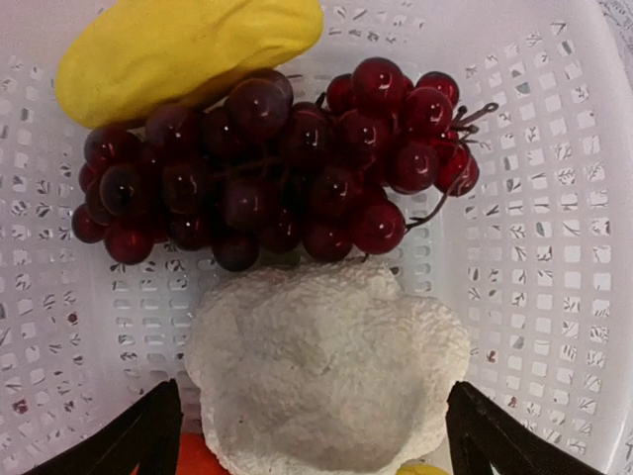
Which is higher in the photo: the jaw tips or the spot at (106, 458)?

The jaw tips

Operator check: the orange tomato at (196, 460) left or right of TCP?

Left

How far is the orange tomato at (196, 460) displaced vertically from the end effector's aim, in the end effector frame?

5.3 centimeters down

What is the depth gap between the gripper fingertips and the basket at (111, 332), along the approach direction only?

~5.4 centimeters

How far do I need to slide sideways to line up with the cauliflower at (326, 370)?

0.4 centimeters to the right

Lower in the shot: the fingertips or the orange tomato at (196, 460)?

The orange tomato at (196, 460)

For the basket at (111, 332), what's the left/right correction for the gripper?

11.0 centimeters to the left

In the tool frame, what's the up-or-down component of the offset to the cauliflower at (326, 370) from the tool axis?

0.7 centimeters up

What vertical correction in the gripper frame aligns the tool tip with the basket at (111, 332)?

2.8 centimeters down

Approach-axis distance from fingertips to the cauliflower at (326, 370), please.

~0.8 centimeters

